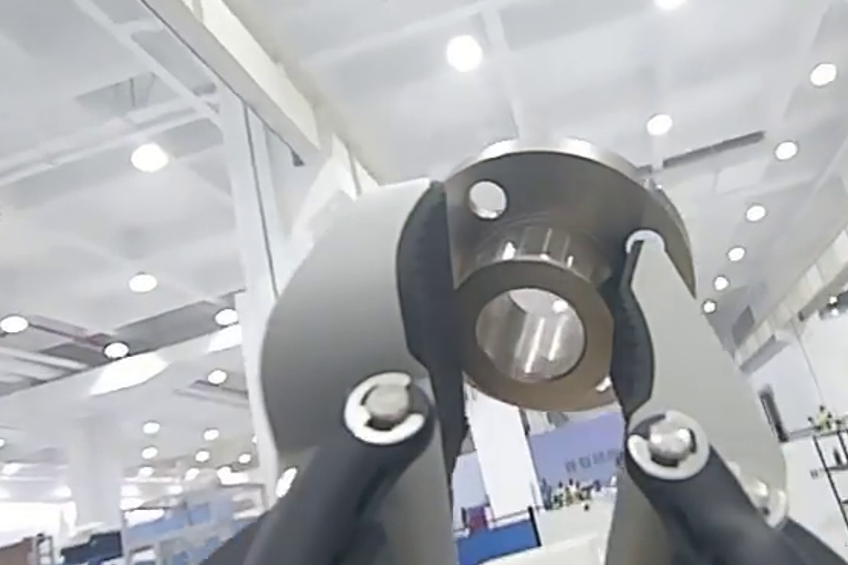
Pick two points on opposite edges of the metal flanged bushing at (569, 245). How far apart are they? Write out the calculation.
Real size ≈ 4.9 cm
Opposite edges: (561, 142), (584, 408)
Size in the image = √((584 − 561)² + (408 − 142)²) = 267 px
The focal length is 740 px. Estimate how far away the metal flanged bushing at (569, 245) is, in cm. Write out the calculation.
Distance from the camera = focal length × real size / size in the image = 740 × 4.9 / 267 = 13.6 cm
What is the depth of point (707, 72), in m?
6.71
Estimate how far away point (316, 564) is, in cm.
7.4
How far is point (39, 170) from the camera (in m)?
5.51
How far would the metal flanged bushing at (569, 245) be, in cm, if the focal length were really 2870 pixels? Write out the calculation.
Distance from the camera = focal length × real size / size in the image = 2870 × 4.9 / 267 = 52.7 cm
